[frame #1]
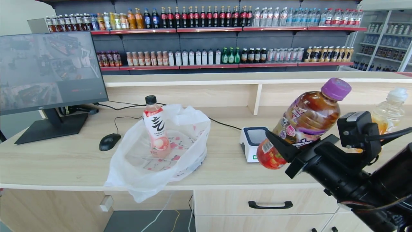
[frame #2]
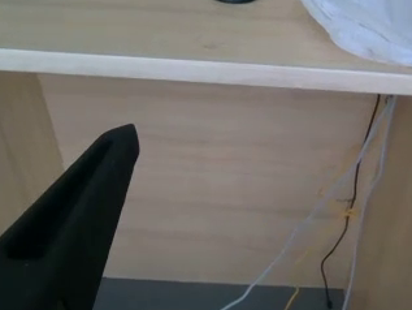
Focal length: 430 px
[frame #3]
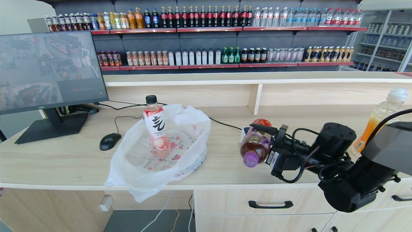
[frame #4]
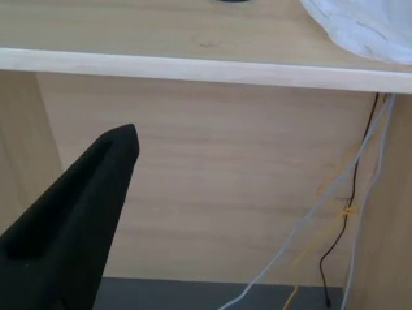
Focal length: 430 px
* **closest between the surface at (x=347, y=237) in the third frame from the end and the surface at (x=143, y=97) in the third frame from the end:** The surface at (x=143, y=97) in the third frame from the end
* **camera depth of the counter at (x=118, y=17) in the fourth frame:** 41.9 cm
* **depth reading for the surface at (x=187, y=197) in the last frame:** 104.8 cm
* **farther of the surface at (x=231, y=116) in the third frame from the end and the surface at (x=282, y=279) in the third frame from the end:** The surface at (x=282, y=279) in the third frame from the end
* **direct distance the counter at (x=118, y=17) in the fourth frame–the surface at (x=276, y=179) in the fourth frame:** 62.7 cm
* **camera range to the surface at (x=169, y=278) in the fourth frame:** 125.7 cm
